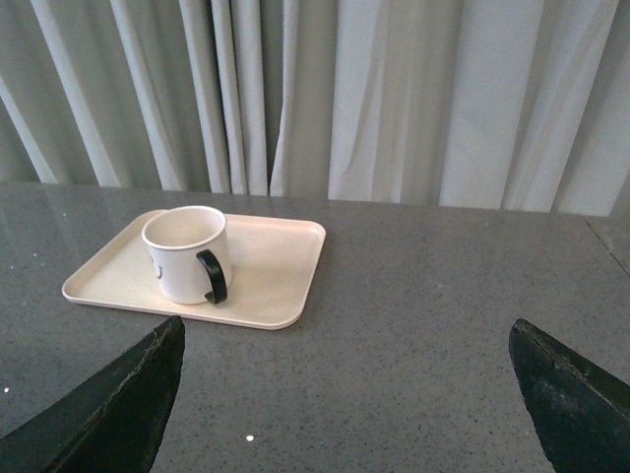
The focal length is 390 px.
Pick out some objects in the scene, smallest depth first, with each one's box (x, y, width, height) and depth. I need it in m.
1. white mug: [142, 206, 90, 98], 0.384 m
2. beige tray: [62, 210, 264, 120], 0.478 m

